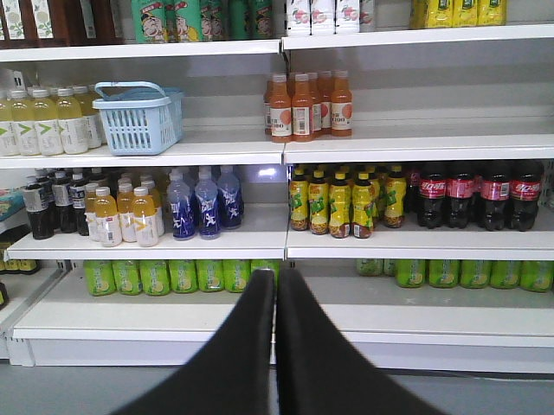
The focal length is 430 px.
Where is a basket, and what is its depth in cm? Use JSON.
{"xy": [141, 117], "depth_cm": 116.1}
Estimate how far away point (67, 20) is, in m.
1.218
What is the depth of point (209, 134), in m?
1.491
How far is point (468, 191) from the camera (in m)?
1.310
